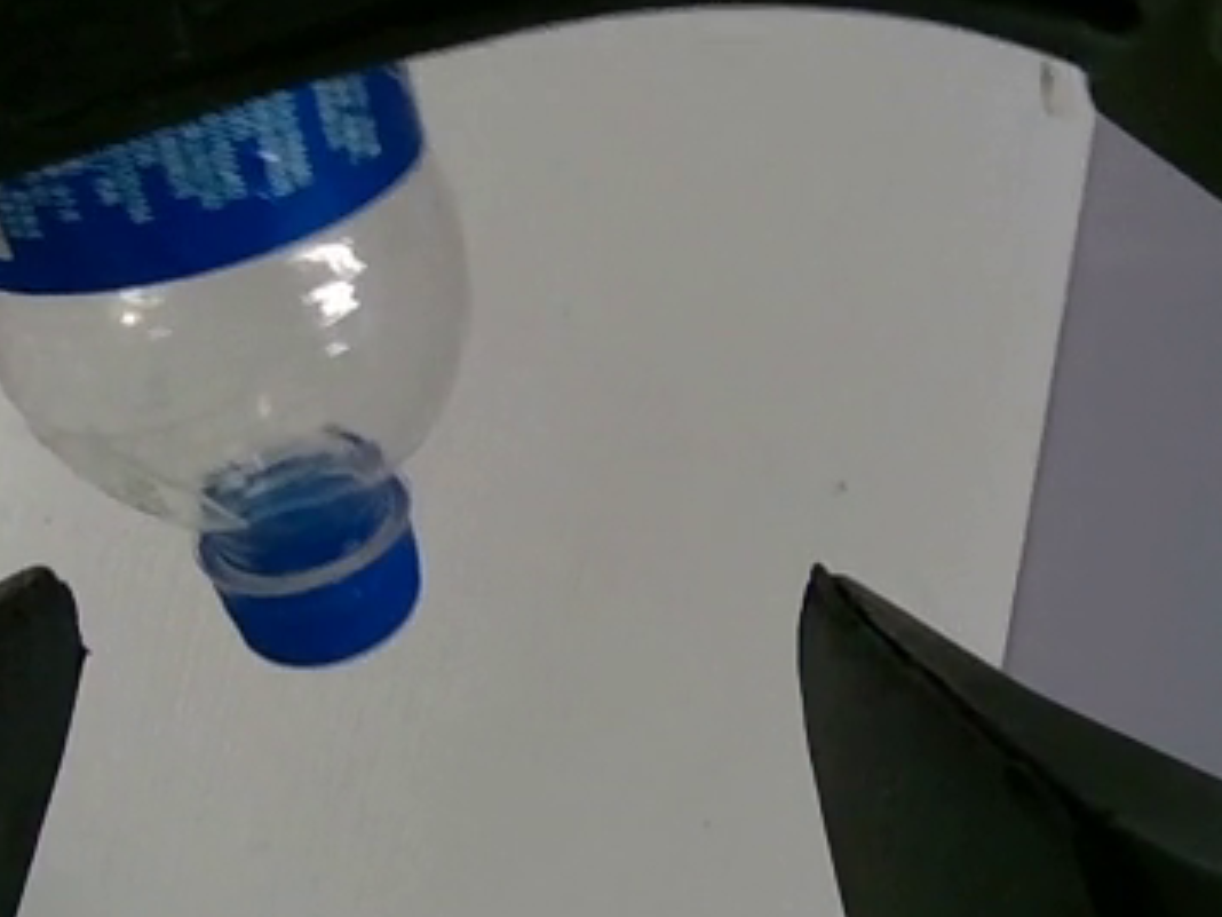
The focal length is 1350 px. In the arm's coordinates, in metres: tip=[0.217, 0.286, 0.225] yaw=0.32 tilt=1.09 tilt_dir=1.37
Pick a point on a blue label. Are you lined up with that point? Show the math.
Blue label: pixel (204, 194)
Going straight down, the gripper lands at: (263, 578)
Offset right in the picture ≈ -0.023 m
Offset up in the picture ≈ 0.043 m
Picture right, in the arm's axes = (cos(yaw), sin(yaw)) = (cos(0.32), sin(0.32)) = (0.949, 0.315)
Picture up, in the arm's axes = (-sin(yaw), cos(yaw)) = (-0.315, 0.949)
Move = offset right × picture right + offset up × picture up = -0.023 × (0.949, 0.315) + 0.043 × (-0.315, 0.949) = (-0.035, 0.034) m
Goal = tip + move = (0.217, 0.286) + (-0.035, 0.034) = (0.182, 0.320) m
Length of the move = √((-0.035)² + 0.034²) = 0.049 m
Lined up (within 0.02 m)? 0.049 ≥ 0.02, so no
